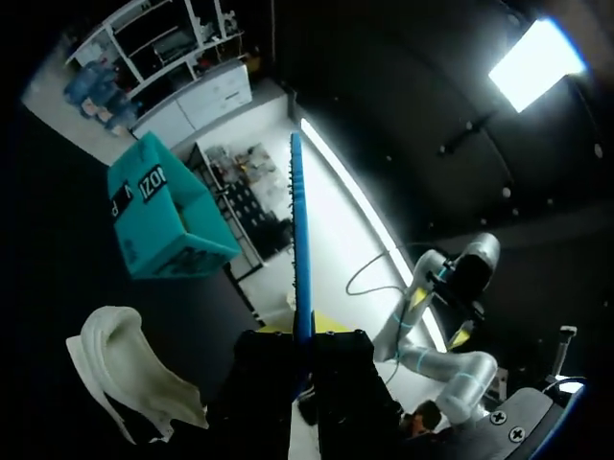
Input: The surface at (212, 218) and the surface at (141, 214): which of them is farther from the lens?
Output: The surface at (212, 218).
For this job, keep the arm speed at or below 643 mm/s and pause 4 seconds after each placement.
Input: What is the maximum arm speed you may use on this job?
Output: 643 mm/s
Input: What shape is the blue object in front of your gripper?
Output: It is a long, thin, nearly straight strip with small dark bumps along one edge.
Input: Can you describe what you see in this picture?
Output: A wide-angle view of a dark room shows a blue strip at my gripper, a teal box, a pale curved object, a white robot arm, and shelves with water jugs in the background.
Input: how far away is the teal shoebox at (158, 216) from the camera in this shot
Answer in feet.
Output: Approximately 0.9 feet.
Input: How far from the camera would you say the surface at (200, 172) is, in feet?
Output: Approximately 11.0 feet.
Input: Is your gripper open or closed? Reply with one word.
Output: Closed
